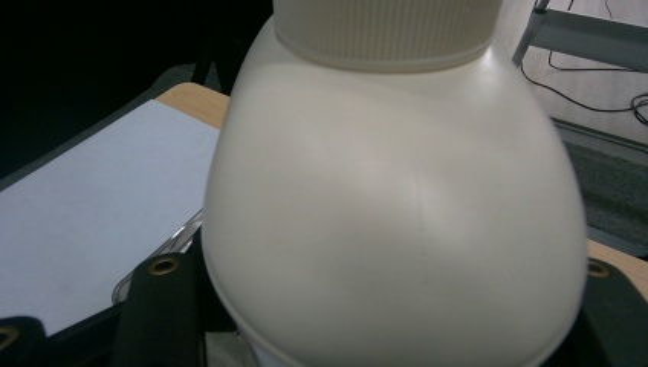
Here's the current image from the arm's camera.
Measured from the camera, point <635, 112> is 1412 mm away.
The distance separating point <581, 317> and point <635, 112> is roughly 1886 mm.
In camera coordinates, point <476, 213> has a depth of 60 mm.
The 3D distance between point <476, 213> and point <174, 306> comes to 62 mm.
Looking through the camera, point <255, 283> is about 62 mm away.
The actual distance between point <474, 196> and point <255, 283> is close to 44 mm.
